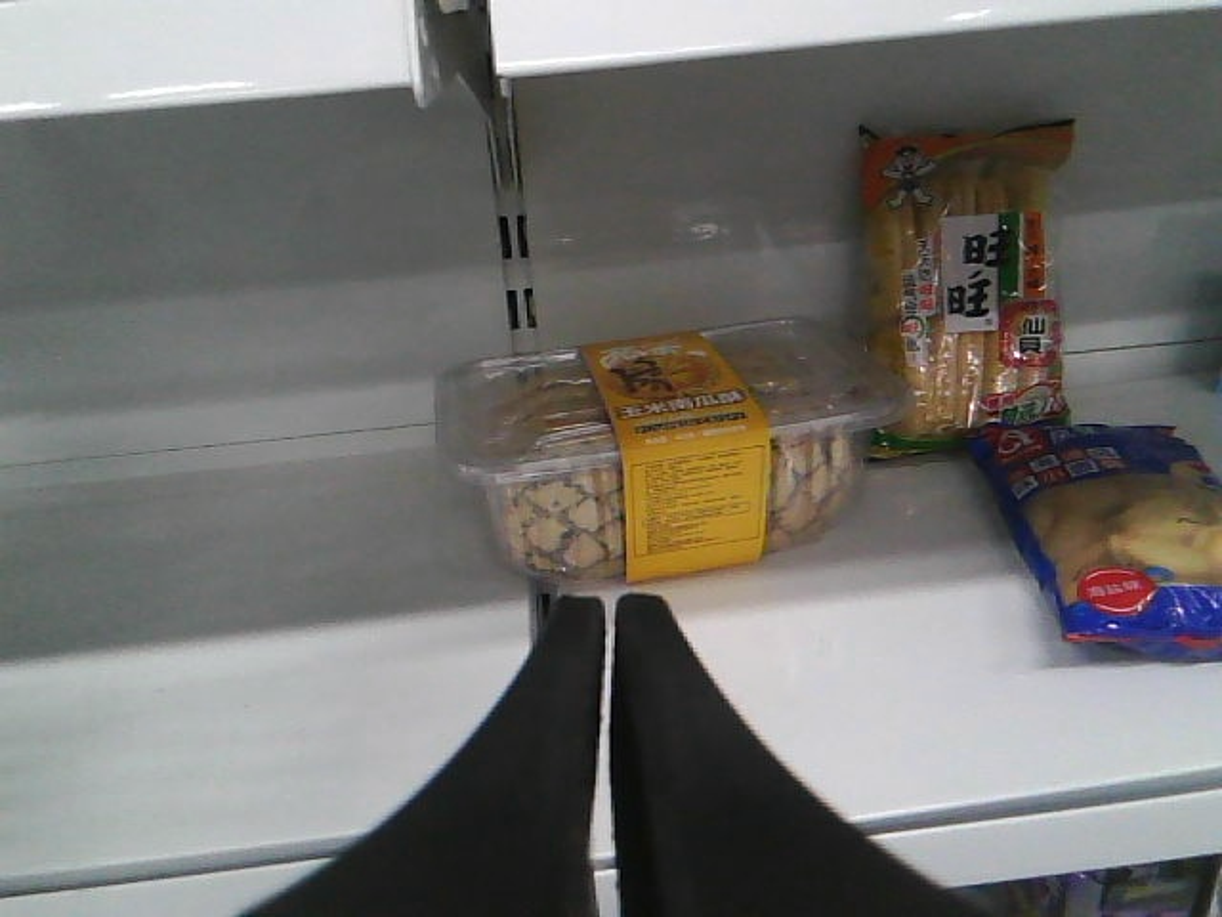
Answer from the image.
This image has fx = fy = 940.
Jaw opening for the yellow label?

7.2 centimetres.

